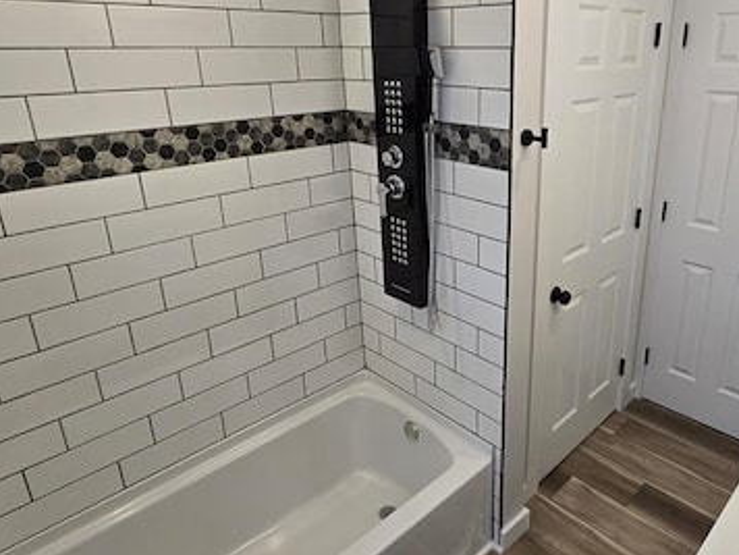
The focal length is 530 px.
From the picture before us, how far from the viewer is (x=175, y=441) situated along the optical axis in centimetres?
183

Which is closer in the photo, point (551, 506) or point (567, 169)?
point (567, 169)

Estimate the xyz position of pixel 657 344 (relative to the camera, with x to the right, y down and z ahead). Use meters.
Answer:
(1.35, 0.31, 2.29)

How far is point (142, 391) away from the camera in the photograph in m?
1.71

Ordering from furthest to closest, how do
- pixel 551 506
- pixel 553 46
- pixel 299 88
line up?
pixel 551 506
pixel 299 88
pixel 553 46

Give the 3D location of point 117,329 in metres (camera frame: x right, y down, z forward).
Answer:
(-0.66, 0.13, 1.60)

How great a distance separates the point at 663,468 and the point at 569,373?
0.59 m

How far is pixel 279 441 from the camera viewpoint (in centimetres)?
201

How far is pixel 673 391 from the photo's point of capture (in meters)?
2.30

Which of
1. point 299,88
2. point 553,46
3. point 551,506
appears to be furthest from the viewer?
point 551,506

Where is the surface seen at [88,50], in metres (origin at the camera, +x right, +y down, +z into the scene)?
(-0.65, -0.55, 1.36)

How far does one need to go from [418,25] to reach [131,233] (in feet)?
3.14

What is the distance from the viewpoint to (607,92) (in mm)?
1681

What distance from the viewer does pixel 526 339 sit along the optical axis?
1657 mm

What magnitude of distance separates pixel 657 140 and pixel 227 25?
5.39ft

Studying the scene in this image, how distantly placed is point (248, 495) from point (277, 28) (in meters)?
1.54

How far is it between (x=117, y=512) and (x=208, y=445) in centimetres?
28

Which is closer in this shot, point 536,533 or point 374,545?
point 374,545

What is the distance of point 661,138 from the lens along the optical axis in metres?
1.96

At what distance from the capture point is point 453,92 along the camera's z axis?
145 cm

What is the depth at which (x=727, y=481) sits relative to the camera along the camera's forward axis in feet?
6.49

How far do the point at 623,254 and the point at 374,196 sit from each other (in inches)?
42.7
